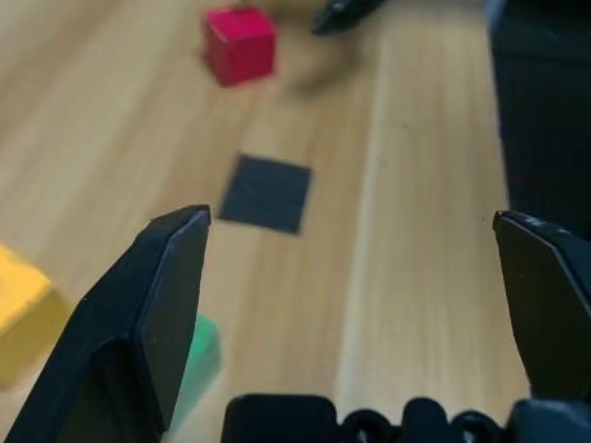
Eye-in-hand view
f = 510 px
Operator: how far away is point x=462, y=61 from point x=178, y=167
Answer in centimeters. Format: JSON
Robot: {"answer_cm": 24.8}
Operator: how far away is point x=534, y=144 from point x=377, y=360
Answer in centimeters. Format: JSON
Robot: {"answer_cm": 143.2}
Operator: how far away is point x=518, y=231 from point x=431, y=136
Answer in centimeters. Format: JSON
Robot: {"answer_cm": 25.0}
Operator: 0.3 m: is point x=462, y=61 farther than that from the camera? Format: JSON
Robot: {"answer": true}
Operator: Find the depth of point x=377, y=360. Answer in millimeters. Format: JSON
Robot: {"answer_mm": 243}
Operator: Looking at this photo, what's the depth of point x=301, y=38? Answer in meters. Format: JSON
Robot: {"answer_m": 0.410}
